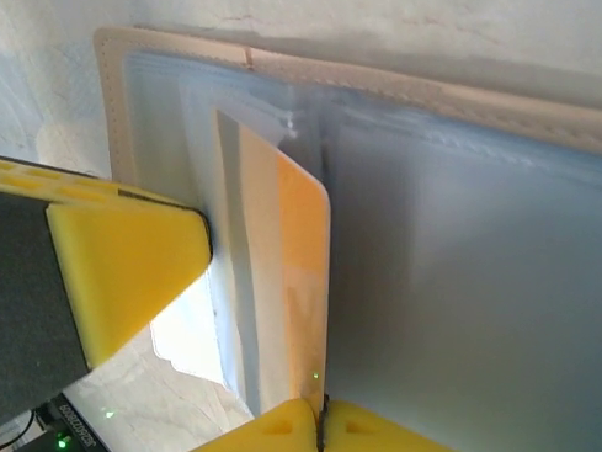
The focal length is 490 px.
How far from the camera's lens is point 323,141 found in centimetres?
8.9

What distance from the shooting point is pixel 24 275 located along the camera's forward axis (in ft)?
0.300

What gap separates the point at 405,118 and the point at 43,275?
7.3cm

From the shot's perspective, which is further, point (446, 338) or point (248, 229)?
point (248, 229)

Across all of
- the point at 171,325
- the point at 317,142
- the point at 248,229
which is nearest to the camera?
the point at 317,142

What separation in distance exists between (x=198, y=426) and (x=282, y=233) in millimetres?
130

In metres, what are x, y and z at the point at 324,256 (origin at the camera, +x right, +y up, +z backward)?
(0.004, -0.005, -0.083)

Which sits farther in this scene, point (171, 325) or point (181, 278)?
point (171, 325)

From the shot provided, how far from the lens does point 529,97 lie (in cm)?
6.5

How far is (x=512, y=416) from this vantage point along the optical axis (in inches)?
3.22

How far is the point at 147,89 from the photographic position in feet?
0.424

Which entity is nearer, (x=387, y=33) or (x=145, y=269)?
(x=387, y=33)

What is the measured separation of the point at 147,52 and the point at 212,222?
0.151ft

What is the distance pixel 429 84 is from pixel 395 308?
42 mm

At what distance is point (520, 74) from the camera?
65 millimetres

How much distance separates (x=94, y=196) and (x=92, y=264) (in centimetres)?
2.0

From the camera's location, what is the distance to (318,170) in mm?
91

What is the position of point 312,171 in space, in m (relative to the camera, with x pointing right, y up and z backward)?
(0.002, 0.010, -0.092)

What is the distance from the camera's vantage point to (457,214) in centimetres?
7.7

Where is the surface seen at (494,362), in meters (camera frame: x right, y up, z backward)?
(0.033, -0.024, -0.081)

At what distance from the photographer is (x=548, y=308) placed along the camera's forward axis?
71 millimetres

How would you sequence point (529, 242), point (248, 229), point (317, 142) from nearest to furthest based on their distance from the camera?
point (529, 242) → point (317, 142) → point (248, 229)
